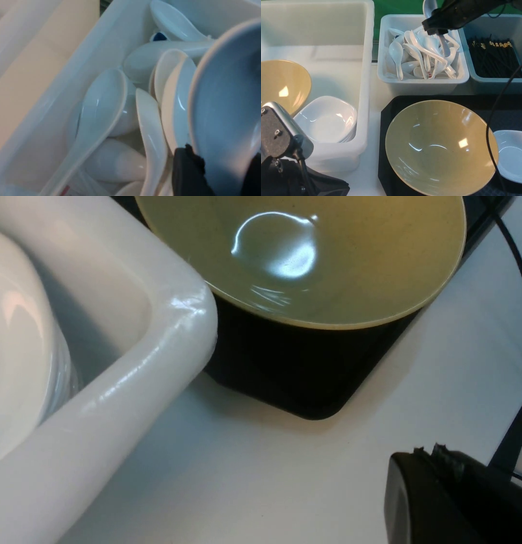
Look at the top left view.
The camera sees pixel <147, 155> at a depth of 205 millimeters.
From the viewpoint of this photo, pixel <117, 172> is 218 millimeters away.
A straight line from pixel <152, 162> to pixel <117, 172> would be 36 millimeters long.
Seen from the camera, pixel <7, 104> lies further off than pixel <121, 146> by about 85 millimeters.
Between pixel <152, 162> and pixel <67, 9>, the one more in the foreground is pixel <152, 162>.
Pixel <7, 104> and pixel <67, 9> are 163 millimeters apart.
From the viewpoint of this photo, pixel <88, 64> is 228 millimeters away.
